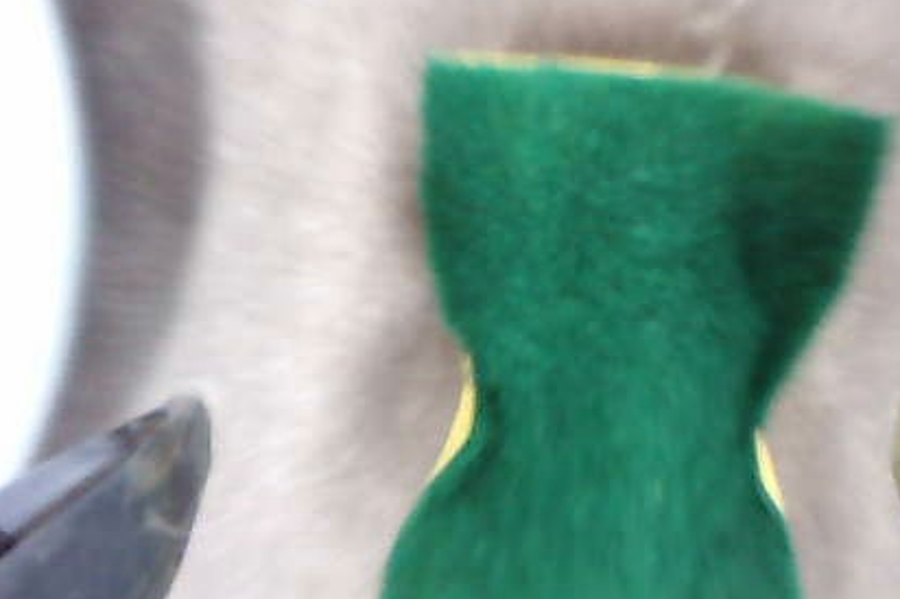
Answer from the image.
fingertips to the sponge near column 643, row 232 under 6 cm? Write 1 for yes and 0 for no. 1
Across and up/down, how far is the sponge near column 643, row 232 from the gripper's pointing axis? right by 1.2 cm, up by 2.3 cm
